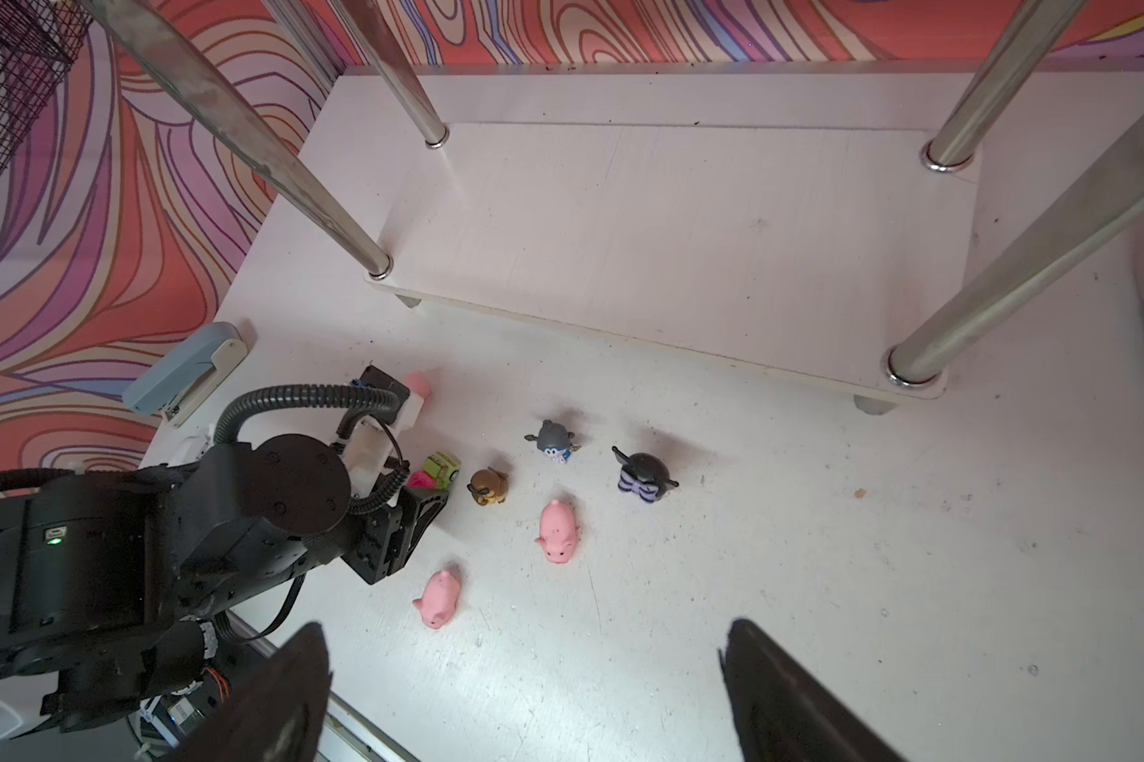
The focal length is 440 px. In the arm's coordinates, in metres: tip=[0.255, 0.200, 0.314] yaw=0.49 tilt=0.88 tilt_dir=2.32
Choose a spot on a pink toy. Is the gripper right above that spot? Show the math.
Pink toy: pixel (555, 538)
Where the gripper would land: (634, 599)
Offset right in the image ≈ -0.060 m
Offset up in the image ≈ 0.045 m
Image right, in the arm's axes = (cos(yaw), sin(yaw)) = (cos(0.49), sin(0.49)) = (0.882, 0.471)
Image up, in the arm's axes = (-sin(yaw), cos(yaw)) = (-0.471, 0.882)
Move = offset right · image right + offset up · image up = -0.060 · (0.882, 0.471) + 0.045 · (-0.471, 0.882) = (-0.074, 0.011) m
Target = tip + move = (0.255, 0.200) + (-0.074, 0.011) = (0.181, 0.211) m
Distance to move = √((-0.074)² + 0.011²) = 0.075 m
Lined up (within 0.02 m)? 0.075 ≥ 0.02, so no
